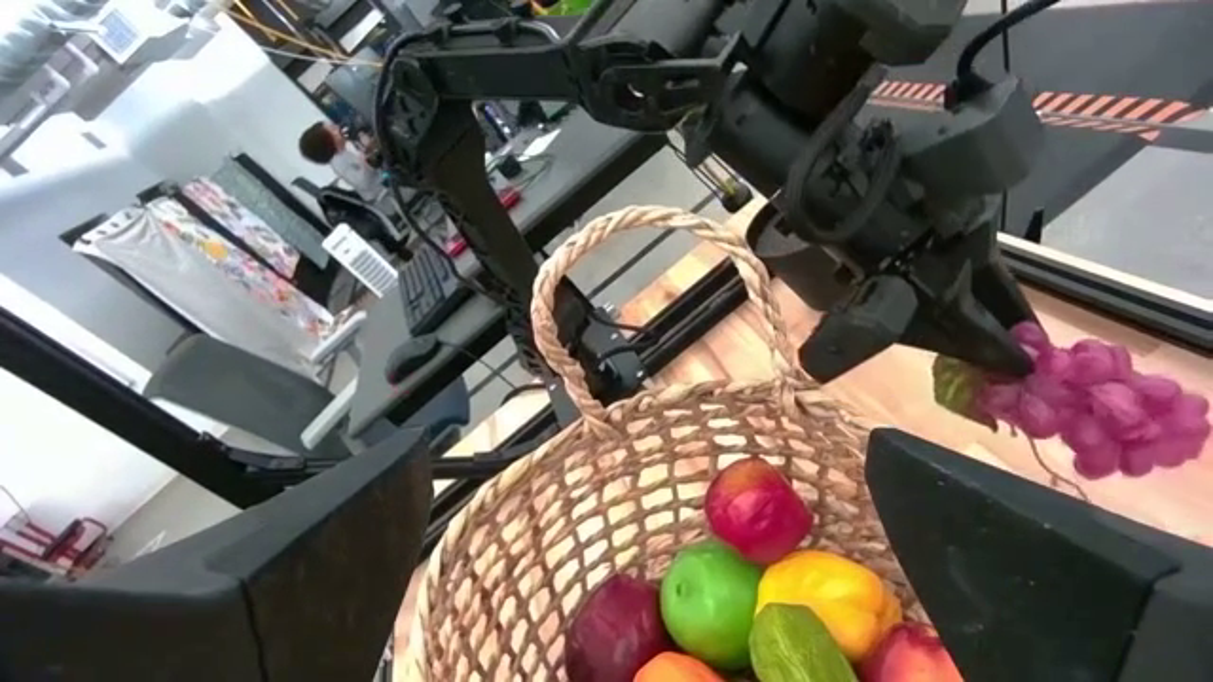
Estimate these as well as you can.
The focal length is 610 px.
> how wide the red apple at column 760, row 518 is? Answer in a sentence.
The estimated width of the red apple at column 760, row 518 is 6.2 centimeters.
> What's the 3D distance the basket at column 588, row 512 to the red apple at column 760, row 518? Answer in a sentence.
A straight line from the basket at column 588, row 512 to the red apple at column 760, row 518 would be 12.1 centimeters long.
